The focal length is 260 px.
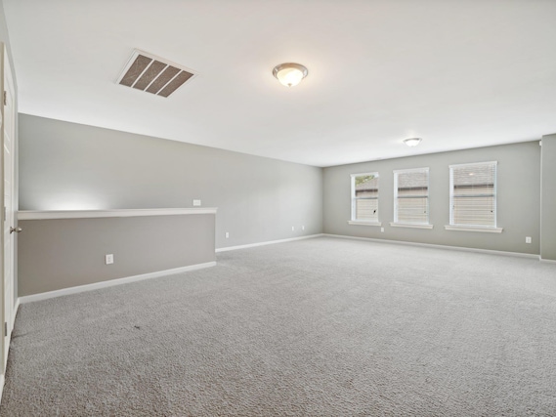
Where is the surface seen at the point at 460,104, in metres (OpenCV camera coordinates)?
(2.39, -1.37, 3.27)

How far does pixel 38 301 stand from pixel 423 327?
13.7 ft

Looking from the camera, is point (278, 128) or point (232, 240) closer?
point (278, 128)

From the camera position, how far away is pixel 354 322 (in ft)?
7.95

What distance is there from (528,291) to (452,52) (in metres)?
3.15

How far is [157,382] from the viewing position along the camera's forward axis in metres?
1.69

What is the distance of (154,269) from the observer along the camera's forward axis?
162 inches

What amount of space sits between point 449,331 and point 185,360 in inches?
86.8

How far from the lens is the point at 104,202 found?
4746 mm

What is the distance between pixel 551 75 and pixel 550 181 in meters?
3.20

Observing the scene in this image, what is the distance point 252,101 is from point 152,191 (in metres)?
3.07

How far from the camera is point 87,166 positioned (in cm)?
458

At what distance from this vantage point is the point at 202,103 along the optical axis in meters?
3.50

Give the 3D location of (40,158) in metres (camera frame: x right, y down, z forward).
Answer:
(-3.62, -0.76, 4.18)

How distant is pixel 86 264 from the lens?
3506 millimetres

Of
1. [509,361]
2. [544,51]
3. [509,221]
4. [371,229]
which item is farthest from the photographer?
[371,229]

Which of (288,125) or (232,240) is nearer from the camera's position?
(288,125)

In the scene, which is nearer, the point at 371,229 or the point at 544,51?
the point at 544,51

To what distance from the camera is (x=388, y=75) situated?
103 inches

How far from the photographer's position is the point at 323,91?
3019 mm

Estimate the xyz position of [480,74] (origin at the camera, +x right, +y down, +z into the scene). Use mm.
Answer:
(2051, -1354, 2521)

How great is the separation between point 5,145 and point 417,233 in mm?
7552

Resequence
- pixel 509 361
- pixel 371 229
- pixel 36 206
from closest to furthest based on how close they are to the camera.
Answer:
1. pixel 509 361
2. pixel 36 206
3. pixel 371 229
